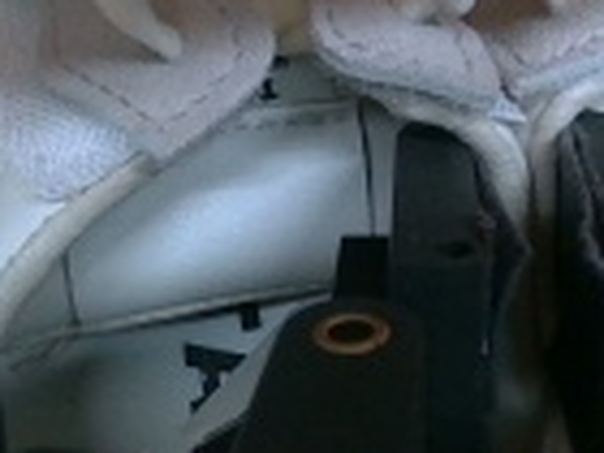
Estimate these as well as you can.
[request] Check: the spot at pixel (412, 222) nearer than 10 cm to camera? (yes/no)
[reply] Yes.
[request] Check: the spot at pixel (442, 261) nearer than 13 cm to camera? (yes/no)
[reply] Yes.
[request] Check: the spot at pixel (571, 273) nearer than 6 cm to camera? (yes/no)
[reply] No.
[request] Check: the spot at pixel (148, 179) nearer than 4 cm to camera? (yes/no)
[reply] No.
[request] Check: the spot at pixel (515, 321) nearer than 6.7 cm to camera? (yes/no)
[reply] No.
[request] Check: the spot at pixel (40, 45) nearer than 7 cm to camera? (yes/no)
[reply] No.
[request] The spot at pixel (571, 273) is how far from the spot at pixel (442, 261)?
[reply] 1.6 cm.
